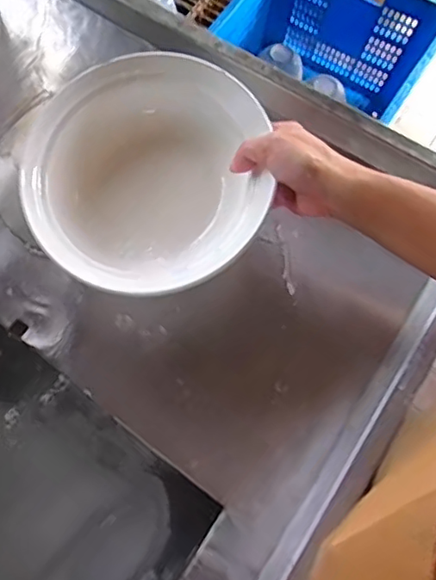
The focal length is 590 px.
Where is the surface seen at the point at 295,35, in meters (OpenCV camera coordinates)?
(0.169, -0.566, 1.275)

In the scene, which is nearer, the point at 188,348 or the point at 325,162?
the point at 325,162

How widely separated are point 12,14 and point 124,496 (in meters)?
0.554

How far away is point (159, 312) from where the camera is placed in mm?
567

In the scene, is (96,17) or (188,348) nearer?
(188,348)

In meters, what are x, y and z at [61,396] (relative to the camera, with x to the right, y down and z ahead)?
(-0.143, 0.093, 0.535)

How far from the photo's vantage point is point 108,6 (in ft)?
2.065

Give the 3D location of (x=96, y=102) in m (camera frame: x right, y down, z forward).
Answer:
(-0.117, -0.179, 0.533)

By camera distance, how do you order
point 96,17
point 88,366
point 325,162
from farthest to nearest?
point 96,17 > point 88,366 > point 325,162

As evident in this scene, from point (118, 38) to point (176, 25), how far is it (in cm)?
7.5

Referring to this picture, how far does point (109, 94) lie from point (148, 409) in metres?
0.292

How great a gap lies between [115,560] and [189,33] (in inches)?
21.33

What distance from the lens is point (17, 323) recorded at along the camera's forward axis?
1.793ft

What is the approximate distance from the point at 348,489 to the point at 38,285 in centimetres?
31.6

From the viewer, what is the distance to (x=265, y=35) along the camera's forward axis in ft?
4.116

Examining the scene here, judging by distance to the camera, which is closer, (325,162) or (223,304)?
(325,162)

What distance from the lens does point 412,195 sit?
1.491 ft

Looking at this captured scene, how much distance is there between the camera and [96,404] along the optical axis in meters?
0.535

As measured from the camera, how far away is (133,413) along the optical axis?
21.13 inches

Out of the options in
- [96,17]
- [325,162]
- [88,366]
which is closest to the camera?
[325,162]

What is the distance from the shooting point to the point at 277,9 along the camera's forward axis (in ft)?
4.042

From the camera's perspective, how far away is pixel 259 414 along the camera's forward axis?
0.544 meters

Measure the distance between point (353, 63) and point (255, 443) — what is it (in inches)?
39.40
